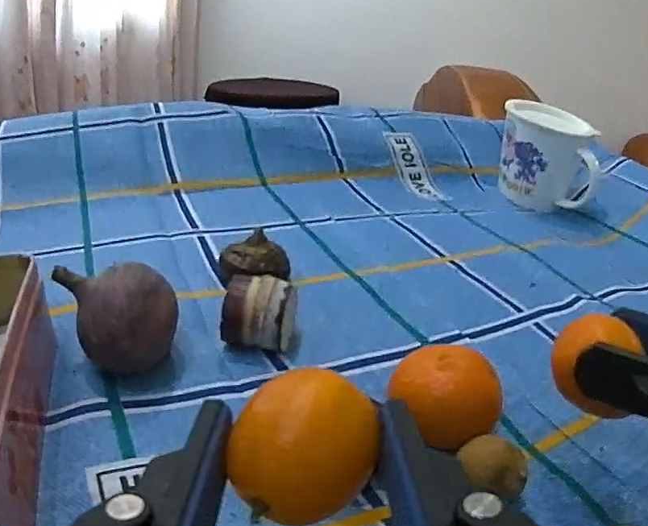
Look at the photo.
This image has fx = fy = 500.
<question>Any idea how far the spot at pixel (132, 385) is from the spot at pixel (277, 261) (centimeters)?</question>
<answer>11.5cm</answer>
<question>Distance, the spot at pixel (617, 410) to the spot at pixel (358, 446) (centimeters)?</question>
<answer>10.1cm</answer>
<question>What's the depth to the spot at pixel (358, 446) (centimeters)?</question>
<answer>10.6cm</answer>
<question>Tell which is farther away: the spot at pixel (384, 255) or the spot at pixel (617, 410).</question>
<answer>the spot at pixel (384, 255)</answer>
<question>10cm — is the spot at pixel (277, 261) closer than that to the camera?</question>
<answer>no</answer>
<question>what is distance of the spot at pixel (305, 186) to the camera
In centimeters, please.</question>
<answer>43.3cm</answer>
